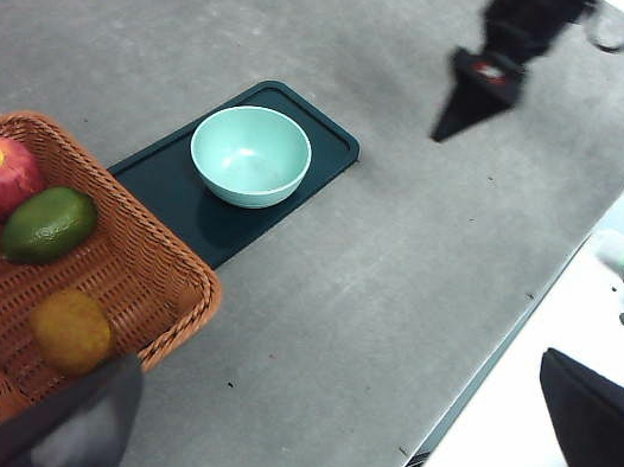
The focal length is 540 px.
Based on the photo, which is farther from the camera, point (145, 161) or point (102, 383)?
point (145, 161)

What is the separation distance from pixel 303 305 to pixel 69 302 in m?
0.202

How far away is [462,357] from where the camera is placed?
1.674 feet

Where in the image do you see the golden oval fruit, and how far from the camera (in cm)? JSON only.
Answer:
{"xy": [71, 331], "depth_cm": 42.7}

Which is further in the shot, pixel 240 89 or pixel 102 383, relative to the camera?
pixel 240 89

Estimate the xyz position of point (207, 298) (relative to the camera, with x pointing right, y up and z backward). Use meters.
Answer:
(-0.086, -0.053, -0.446)

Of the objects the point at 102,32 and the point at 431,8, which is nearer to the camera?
the point at 102,32

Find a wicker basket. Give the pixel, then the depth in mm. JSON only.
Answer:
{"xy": [157, 272], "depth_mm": 491}

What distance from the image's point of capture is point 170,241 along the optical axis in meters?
0.472

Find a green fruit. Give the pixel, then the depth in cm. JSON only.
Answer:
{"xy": [48, 224], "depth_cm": 47.5}

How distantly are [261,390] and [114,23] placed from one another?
527 mm

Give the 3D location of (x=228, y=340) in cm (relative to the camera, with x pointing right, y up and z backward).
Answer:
(-7.6, -9.8, -49.5)

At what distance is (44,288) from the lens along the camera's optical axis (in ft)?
1.625

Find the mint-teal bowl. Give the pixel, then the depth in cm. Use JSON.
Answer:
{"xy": [250, 155], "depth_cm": 61.0}

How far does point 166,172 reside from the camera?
59.3 cm

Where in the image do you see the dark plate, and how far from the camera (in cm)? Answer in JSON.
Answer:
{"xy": [332, 151], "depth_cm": 63.9}

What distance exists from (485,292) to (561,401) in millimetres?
469

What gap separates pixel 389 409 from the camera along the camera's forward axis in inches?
18.72

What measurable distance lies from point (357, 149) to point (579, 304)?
30.0cm

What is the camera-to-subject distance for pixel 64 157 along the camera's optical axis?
525 mm

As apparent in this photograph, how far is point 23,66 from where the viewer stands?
0.659 meters

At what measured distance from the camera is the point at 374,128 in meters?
0.672
